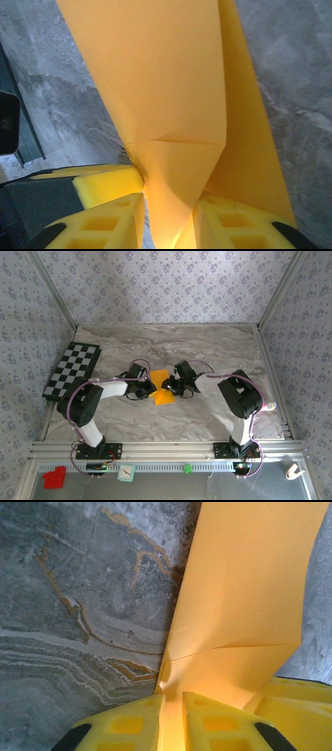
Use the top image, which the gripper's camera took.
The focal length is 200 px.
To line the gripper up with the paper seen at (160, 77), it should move 0.3 cm to the left and 5.2 cm up.
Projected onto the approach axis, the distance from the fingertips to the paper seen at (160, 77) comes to 2.1 cm.
